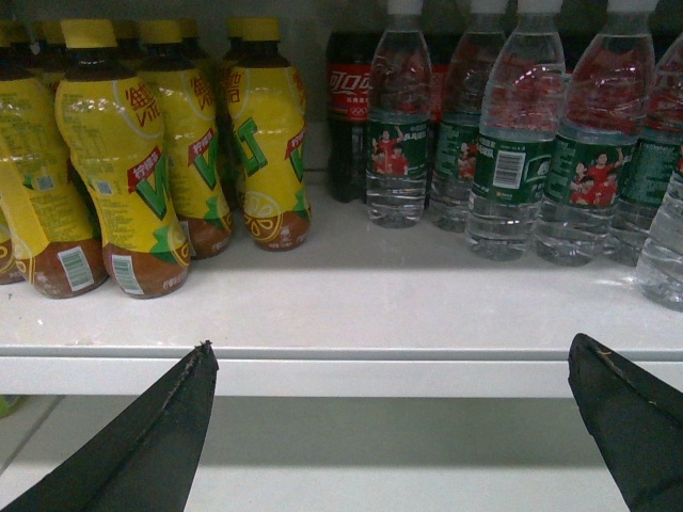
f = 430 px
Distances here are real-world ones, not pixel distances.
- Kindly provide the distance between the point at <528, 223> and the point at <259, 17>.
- approx 29.1 cm
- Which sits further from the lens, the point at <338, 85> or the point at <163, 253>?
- The point at <338, 85>, it's more distant.
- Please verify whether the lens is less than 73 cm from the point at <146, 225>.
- Yes
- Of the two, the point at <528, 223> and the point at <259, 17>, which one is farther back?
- That's the point at <528, 223>.
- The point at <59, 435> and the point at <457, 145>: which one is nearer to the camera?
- I'd say the point at <457, 145>.
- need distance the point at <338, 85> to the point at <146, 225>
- approx 25.4 cm
